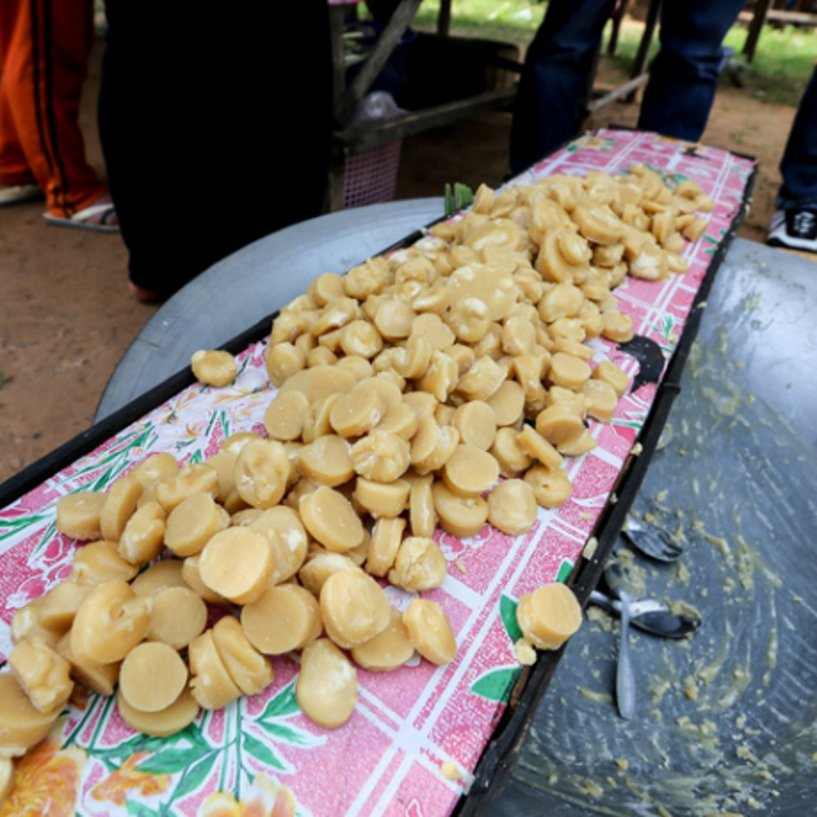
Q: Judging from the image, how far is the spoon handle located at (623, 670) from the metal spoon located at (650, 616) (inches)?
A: 2.8 inches
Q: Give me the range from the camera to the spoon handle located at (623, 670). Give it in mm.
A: 622 millimeters
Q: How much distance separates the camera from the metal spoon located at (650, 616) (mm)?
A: 673 millimeters
